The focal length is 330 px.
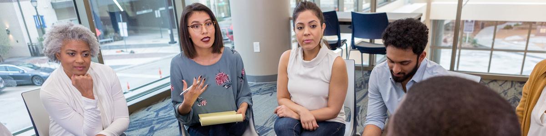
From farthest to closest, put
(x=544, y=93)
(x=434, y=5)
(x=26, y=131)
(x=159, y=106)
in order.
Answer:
(x=434, y=5) → (x=159, y=106) → (x=26, y=131) → (x=544, y=93)

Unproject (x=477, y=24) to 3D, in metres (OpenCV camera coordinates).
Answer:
(3.43, -0.73, 5.48)

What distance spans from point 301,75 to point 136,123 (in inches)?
81.3

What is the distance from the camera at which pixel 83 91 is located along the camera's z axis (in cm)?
152

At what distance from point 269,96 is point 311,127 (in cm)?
208

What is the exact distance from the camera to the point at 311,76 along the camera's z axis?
1.70m

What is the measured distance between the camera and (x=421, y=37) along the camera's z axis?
1376 millimetres

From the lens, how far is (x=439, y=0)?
479cm

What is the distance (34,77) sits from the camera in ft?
9.18

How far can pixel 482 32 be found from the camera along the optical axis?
20.2 feet

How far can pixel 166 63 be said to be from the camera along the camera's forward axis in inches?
164

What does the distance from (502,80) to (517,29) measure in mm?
2181

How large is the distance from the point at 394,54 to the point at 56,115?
5.03 feet

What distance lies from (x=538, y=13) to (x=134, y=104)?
4.77 m

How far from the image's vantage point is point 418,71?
1.48 metres

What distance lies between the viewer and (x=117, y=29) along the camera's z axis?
3443 millimetres

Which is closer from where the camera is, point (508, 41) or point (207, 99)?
point (207, 99)

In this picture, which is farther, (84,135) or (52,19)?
(52,19)

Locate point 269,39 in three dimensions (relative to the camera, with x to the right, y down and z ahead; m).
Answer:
(-0.04, -0.35, 3.96)

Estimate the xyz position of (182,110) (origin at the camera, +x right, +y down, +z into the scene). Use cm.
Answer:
(-45, 21, 161)

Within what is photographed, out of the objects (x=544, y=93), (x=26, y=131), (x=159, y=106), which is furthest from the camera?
(x=159, y=106)

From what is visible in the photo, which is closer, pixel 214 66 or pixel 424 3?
pixel 214 66

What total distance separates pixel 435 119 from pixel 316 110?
1176 mm
